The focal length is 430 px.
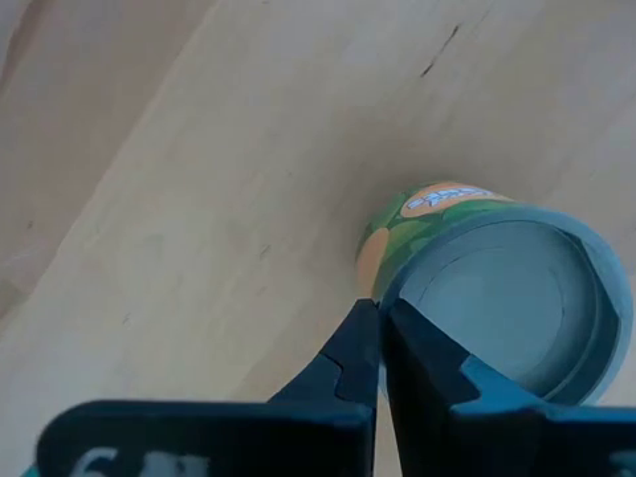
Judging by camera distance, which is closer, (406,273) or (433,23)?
(406,273)

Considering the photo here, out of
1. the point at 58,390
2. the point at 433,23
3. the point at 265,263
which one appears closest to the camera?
the point at 433,23

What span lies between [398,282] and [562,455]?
0.068m

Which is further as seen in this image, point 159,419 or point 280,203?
point 280,203

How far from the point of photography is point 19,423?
0.670 ft

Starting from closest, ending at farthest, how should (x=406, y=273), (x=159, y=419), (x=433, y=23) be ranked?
(x=159, y=419) < (x=406, y=273) < (x=433, y=23)

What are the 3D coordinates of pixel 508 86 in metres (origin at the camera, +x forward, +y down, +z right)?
(0.155, -0.056, 0.070)

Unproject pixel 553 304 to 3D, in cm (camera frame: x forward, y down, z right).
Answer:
(11.9, 1.9, 6.7)

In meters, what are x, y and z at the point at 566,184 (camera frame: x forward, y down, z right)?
(0.161, -0.021, 0.096)

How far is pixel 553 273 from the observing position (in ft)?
0.382

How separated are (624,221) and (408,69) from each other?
104 millimetres

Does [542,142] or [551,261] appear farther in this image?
[542,142]

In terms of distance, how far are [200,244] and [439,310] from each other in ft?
0.334

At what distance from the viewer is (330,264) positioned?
0.175m

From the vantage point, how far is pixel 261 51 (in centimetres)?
15.8

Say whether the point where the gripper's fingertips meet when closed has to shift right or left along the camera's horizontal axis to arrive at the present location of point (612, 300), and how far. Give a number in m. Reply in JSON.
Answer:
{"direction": "right", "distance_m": 0.066}

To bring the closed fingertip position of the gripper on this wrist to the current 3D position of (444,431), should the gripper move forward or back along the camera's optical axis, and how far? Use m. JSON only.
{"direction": "back", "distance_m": 0.050}

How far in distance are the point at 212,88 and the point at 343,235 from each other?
7.5 centimetres

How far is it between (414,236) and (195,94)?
10.3 centimetres

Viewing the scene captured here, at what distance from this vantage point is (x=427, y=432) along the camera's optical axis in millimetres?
66

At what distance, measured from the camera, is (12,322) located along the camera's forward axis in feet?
0.630

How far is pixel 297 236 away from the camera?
6.84 inches

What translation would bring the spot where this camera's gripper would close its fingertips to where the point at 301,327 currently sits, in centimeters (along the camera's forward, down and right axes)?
(7.4, 1.8, -2.2)

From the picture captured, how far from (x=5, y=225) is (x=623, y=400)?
0.899 ft

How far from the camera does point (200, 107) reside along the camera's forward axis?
0.165m

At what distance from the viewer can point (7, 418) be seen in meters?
0.204

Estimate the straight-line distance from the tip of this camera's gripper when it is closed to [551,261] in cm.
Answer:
5.2
